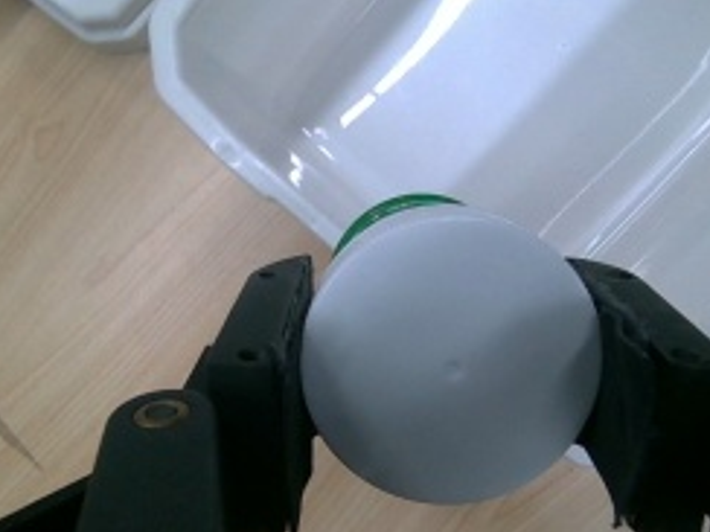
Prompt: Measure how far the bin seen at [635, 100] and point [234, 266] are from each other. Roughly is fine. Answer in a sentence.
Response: It's about 196 mm.

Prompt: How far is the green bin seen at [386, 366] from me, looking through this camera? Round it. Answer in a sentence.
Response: I can't see the green bin here.

